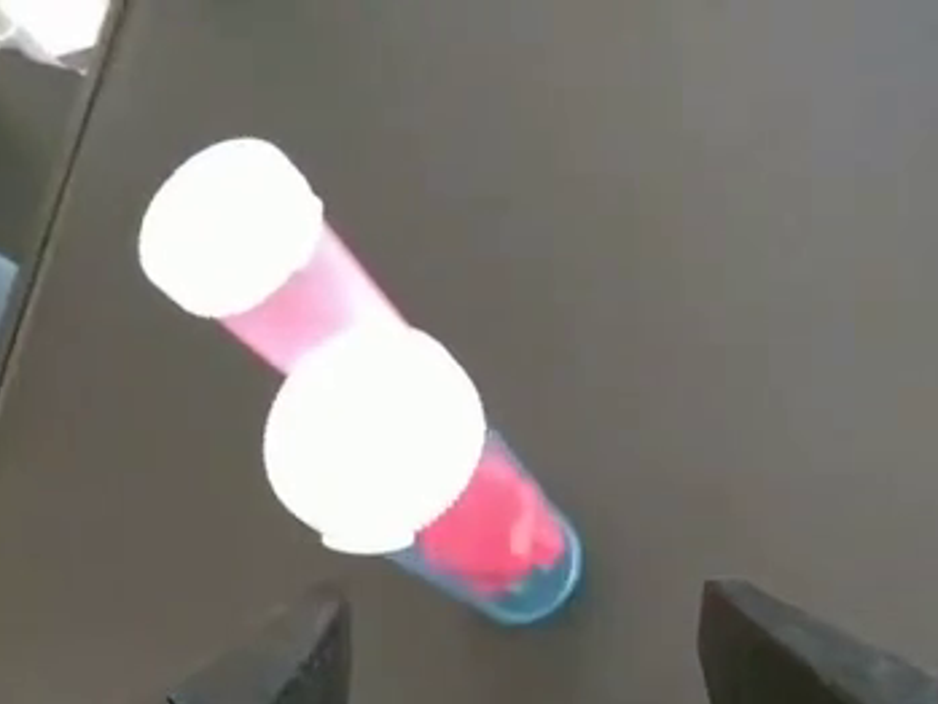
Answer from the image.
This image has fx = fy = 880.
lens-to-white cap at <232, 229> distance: 12.2 cm.
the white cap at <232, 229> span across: 2.6 cm.
